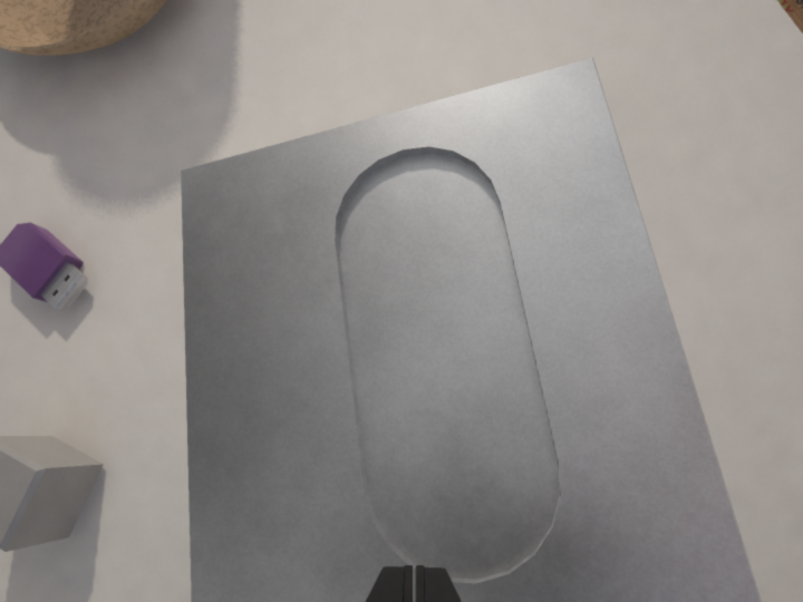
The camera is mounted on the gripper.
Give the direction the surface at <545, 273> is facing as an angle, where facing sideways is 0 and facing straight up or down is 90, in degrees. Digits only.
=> 90
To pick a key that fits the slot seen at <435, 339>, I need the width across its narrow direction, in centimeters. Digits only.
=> 5
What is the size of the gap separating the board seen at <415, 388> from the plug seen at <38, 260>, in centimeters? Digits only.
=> 4
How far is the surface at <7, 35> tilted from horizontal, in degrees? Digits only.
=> 50
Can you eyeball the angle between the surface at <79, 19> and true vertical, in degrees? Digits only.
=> 90
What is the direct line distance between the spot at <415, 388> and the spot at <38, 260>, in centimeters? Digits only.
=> 14
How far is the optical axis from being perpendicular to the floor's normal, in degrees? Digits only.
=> 71
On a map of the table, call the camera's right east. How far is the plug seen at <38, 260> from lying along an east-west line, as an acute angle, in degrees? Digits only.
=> 37
